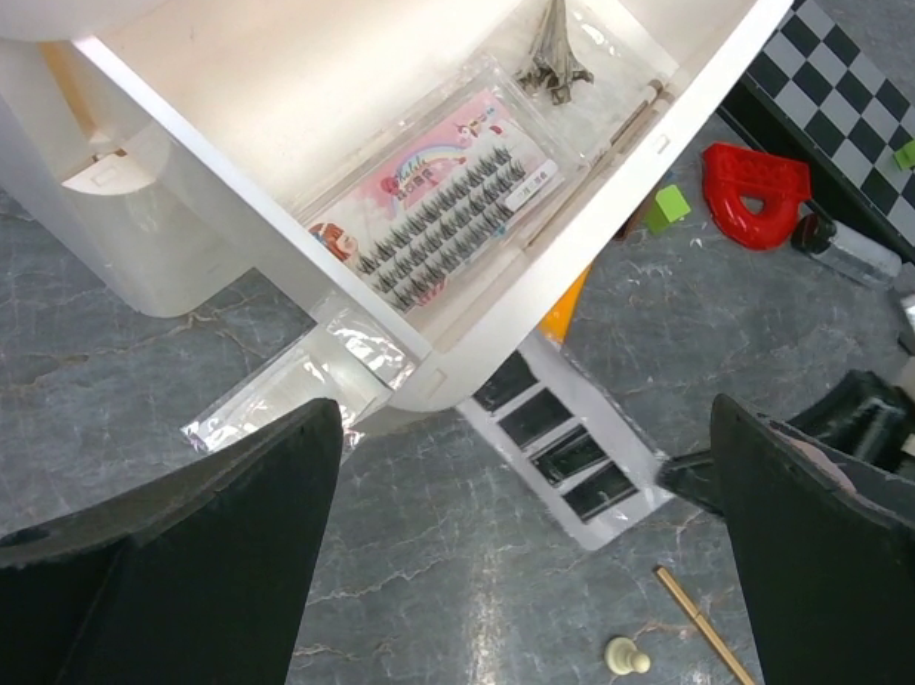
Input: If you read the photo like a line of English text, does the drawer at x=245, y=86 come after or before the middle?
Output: before
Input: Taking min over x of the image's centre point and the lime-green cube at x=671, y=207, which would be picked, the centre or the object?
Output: the centre
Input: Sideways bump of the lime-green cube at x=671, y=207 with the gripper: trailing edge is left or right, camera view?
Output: left
